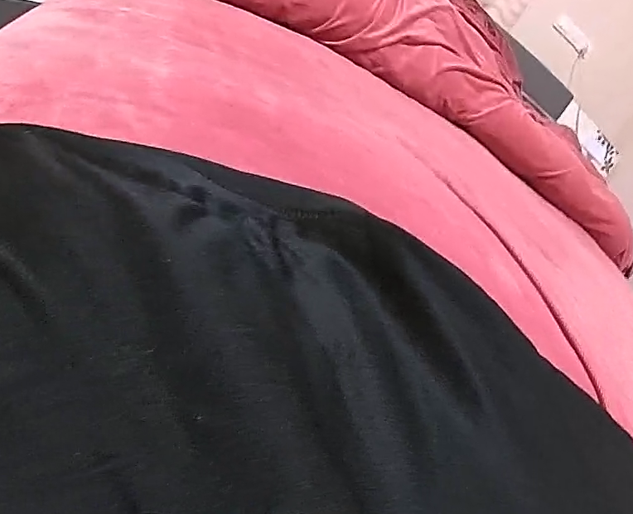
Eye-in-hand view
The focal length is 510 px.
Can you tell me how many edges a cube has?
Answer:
Twelve edges
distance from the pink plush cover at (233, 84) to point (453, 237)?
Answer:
0.242 m.
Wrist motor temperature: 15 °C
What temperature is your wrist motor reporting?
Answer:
My wrist motor is reporting 15 °C.
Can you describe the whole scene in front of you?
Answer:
A large piece of black fabric with a stitched seam fills the lower part of the view, lying against a smooth pink plush surface. Further back, a darker pink fabric is bunched up, with a pale wall and a small white fixture at the top right. The view is tilted, so everything slopes down to the right.
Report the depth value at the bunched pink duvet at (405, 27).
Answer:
1.123 m.
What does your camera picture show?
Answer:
It shows black cloth against a pink plush surface, with rumpled darker pink fabric behind it and a pale wall in the corner.
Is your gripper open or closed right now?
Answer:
Can't tell; it isn't in view.
